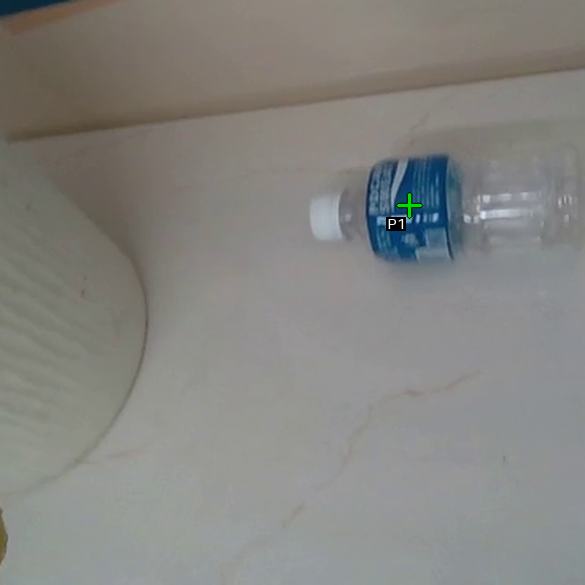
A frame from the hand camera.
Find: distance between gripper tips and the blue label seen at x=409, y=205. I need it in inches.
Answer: I'd put it at 11.1 inches.
